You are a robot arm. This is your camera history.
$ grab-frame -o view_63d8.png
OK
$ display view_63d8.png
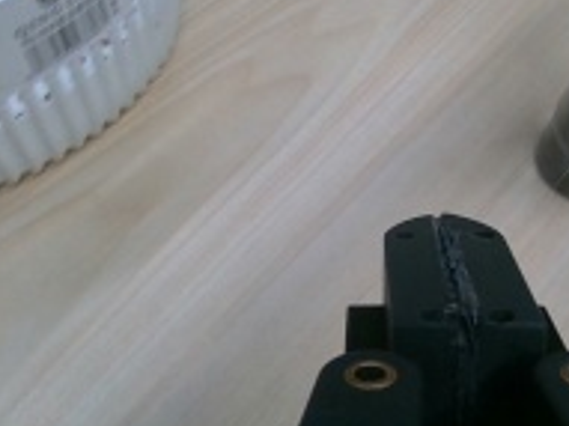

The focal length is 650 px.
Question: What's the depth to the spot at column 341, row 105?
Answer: 24.8 centimeters.

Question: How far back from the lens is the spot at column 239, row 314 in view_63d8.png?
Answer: 20.7 centimeters.

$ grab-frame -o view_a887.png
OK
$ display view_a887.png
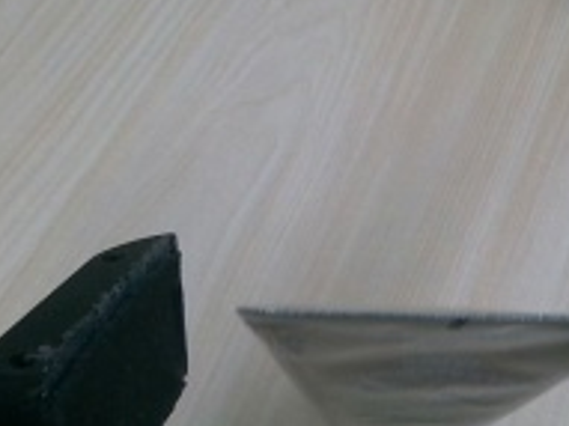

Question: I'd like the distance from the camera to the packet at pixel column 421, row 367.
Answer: 10.5 centimeters.

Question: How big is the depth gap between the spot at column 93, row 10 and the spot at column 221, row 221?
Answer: 4.2 centimeters.

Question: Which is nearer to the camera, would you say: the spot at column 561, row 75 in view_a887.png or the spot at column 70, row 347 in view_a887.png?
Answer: The spot at column 70, row 347 in view_a887.png.

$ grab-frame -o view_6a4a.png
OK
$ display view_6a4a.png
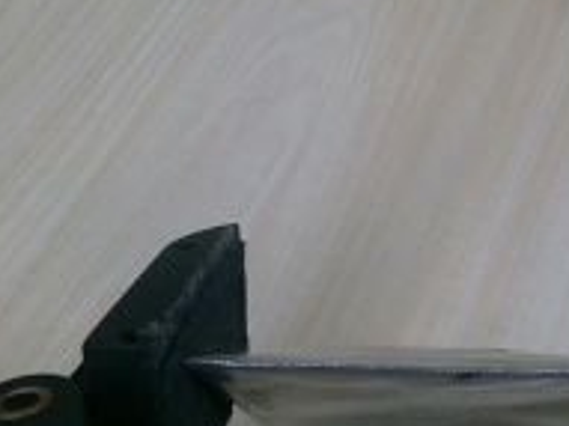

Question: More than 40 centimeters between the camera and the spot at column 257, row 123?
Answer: No.

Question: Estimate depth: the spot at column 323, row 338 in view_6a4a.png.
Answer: 23.4 centimeters.

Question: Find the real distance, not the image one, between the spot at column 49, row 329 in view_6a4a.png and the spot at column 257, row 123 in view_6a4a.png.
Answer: 10.9 centimeters.

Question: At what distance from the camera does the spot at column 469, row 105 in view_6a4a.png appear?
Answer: 26.7 centimeters.

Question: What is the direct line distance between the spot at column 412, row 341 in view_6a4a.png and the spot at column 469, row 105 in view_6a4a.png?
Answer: 10.4 centimeters.

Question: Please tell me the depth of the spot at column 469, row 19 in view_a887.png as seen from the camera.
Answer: 28.5 centimeters.

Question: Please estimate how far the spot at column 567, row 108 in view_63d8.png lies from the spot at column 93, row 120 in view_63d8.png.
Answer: 15.8 centimeters.

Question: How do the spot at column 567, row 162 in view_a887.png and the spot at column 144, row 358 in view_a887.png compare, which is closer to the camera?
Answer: The spot at column 144, row 358 in view_a887.png.

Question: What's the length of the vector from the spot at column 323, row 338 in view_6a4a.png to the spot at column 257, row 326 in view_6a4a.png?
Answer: 2.4 centimeters.

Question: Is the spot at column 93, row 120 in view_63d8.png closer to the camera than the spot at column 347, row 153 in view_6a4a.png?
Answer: Yes.

